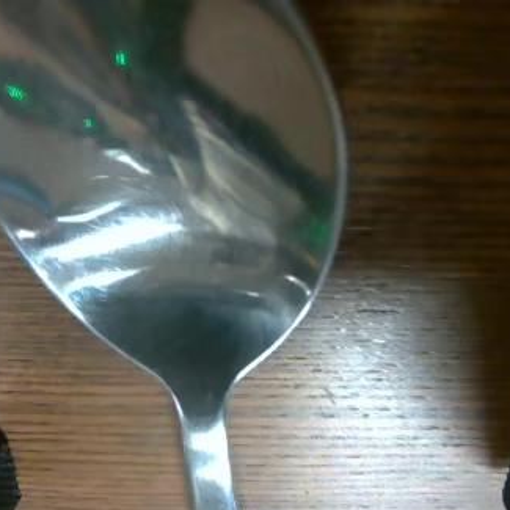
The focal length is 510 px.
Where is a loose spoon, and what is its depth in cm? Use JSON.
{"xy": [134, 173], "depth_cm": 6.5}
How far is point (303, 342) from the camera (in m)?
0.083
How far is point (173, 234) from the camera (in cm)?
6.9
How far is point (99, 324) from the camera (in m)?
0.077
